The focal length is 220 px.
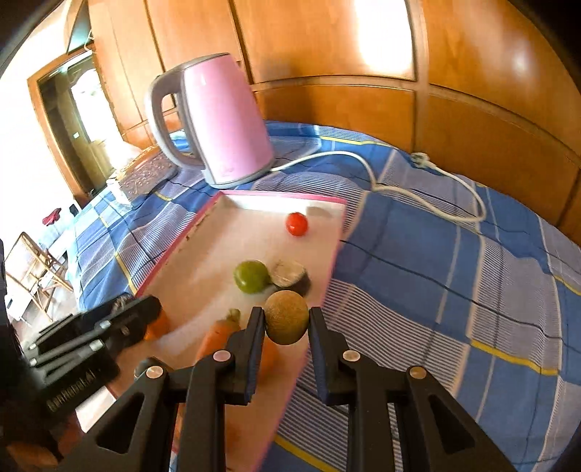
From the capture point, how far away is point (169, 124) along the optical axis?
69.6 centimetres

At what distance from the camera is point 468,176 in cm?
30.1

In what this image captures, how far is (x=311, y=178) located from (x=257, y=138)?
12.3cm

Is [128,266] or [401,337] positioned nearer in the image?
[401,337]

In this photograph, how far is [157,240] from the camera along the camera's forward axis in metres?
0.31

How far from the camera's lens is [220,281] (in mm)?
237

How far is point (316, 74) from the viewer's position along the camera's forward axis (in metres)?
0.34

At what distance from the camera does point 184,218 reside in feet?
1.14

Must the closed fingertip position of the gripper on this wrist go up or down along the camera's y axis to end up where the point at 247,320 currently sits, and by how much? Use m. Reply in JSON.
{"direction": "down", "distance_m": 0.026}

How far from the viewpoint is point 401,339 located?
6.60 inches

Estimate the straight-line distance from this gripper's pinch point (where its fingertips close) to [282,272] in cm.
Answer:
7.6

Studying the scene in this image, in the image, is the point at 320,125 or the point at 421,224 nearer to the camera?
the point at 421,224

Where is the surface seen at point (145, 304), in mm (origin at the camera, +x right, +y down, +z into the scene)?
(-98, 35, 130)

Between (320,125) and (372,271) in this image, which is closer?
(372,271)

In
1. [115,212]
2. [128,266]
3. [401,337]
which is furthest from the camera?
[115,212]

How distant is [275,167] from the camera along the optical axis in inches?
15.60

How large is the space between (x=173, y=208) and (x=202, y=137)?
14.3 cm

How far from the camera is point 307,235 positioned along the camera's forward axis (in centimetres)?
26.0

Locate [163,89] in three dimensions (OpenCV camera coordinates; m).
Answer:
(-0.183, -0.245, 0.228)

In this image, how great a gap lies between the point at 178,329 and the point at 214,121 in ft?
0.98

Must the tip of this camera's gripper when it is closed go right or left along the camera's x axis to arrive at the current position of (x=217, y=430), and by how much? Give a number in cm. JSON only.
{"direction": "left", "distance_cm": 2.0}

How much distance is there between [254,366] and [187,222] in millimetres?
305

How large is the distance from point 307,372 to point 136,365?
0.18 metres

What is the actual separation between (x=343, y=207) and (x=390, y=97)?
0.27m

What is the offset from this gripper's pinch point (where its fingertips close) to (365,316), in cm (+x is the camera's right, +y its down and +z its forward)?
(7.2, 2.1, 6.1)

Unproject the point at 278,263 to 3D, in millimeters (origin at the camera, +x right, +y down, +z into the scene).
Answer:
(-7, 10, 211)

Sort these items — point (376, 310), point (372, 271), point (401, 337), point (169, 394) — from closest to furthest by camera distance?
point (169, 394), point (401, 337), point (376, 310), point (372, 271)
